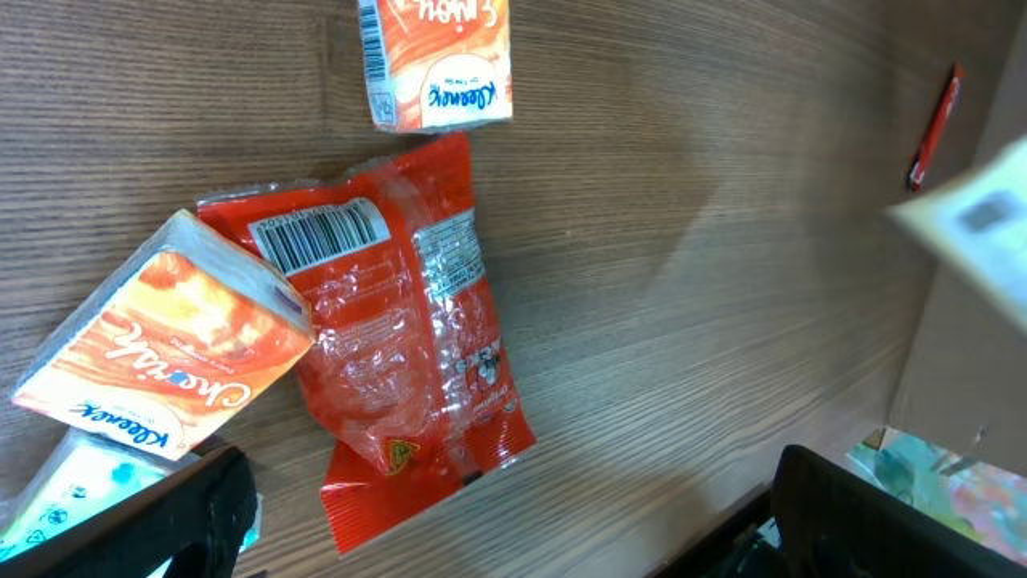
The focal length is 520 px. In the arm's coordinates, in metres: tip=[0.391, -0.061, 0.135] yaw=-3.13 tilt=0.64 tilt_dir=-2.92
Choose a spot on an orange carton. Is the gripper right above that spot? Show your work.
Orange carton: at (186, 334)
Spot straight below the gripper: (320, 300)
Gap right in the image ≈ -0.041 m
Gap up in the image ≈ 0.000 m
Image right, in the arm's axes = (cos(yaw), sin(yaw)) = (cos(-3.13), sin(-3.13)) = (-1.000, -0.012)
Image up, in the arm's axes = (-sin(yaw), cos(yaw)) = (0.012, -1.000)
Move = gap right · image right + gap up · image up = -0.041 · (-1.000, -0.012) + 0.000 · (0.012, -1.000) = (0.041, 0.000) m
New position = tip + move = (0.391, -0.061) + (0.041, 0.000) = (0.432, -0.061) m
Length of the move = √(0.041² + 0.000²) = 0.041 m
Lined up (within 0.02 m)? 0.041 ≥ 0.02, so no
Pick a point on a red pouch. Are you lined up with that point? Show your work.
Red pouch: at (369, 240)
Spot straight below the gripper: (320, 300)
Gap right in the image ≈ 0.021 m
Gap up in the image ≈ 0.019 m
Image right, in the arm's axes = (cos(yaw), sin(yaw)) = (cos(-3.13), sin(-3.13)) = (-1.000, -0.012)
Image up, in the arm's axes = (-sin(yaw), cos(yaw)) = (0.012, -1.000)
Move = gap right · image right + gap up · image up = 0.021 · (-1.000, -0.012) + 0.019 · (0.012, -1.000) = (-0.021, -0.019) m
New position = tip + move = (0.391, -0.061) + (-0.021, -0.019) = (0.370, -0.080) m
Length of the move = √((-0.021)² + (-0.019)²) = 0.028 m
Lined up (within 0.02 m)? 0.028 ≥ 0.02, so no
